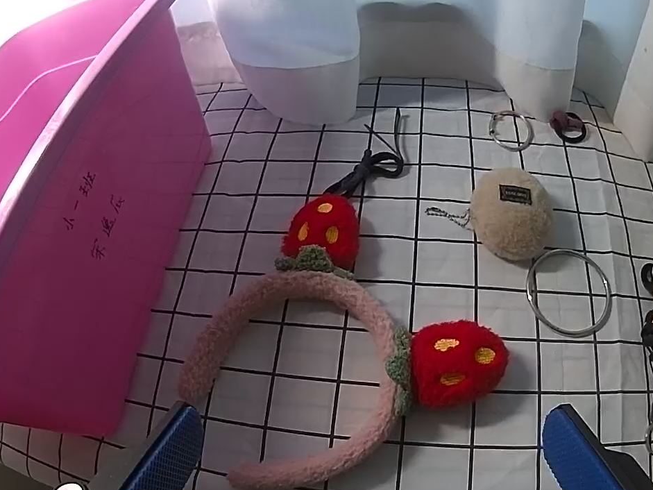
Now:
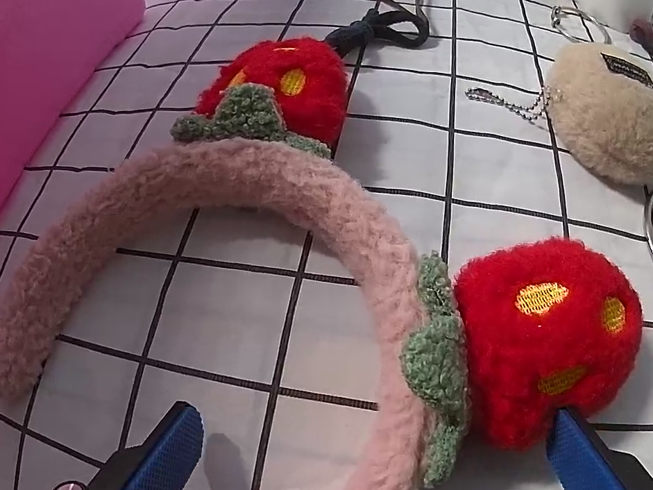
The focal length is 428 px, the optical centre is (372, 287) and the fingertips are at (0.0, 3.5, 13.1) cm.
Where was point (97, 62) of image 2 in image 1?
[191, 189]
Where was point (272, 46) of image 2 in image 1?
[316, 205]
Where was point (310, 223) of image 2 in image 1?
[347, 308]
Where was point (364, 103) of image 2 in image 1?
[368, 226]
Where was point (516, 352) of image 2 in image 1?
[434, 366]
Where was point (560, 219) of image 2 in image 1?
[473, 287]
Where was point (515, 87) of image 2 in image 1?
[455, 200]
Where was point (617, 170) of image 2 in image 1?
[508, 255]
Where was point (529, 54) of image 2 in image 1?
[468, 168]
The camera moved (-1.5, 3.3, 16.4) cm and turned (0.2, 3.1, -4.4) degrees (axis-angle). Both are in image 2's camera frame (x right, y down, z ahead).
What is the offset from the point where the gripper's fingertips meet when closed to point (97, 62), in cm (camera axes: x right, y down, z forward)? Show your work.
Match in image 1: (191, 189)
Lens distortion: too large to triangulate
Estimated depth ≈ 18.9 cm
Right of the camera ≈ -16.4 cm
Down from the camera ≈ -13.5 cm
Offset = (right, down, depth) - fingertips = (-16.4, -13.5, 18.9) - (0.0, 3.5, 13.1) = (-16.4, -17.0, 5.8) cm
Would closing now pinch that exact spot? no
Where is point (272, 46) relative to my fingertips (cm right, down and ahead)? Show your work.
Match in image 1: (316, 205)
Lens distortion: too large to triangulate
Estimated depth ≈ 14.5 cm
Right of the camera ≈ -3.9 cm
Down from the camera ≈ -9.4 cm
Offset = (right, down, depth) - fingertips = (-3.9, -9.4, 14.5) - (0.0, 3.5, 13.1) = (-3.9, -12.9, 1.4) cm
Would closing now pinch that exact spot? no
